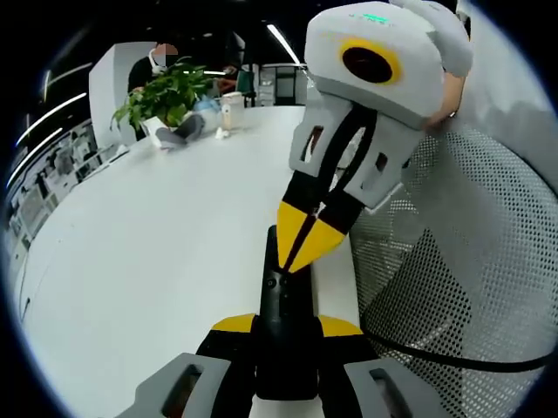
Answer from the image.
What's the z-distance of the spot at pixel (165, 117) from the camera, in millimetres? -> 445 mm
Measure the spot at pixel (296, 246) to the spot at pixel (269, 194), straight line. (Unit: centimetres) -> 13.9 cm
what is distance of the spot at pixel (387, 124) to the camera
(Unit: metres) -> 0.086 m
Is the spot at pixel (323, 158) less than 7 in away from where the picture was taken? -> yes
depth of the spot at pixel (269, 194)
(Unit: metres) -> 0.254 m
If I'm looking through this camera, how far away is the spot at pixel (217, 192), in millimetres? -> 261 mm
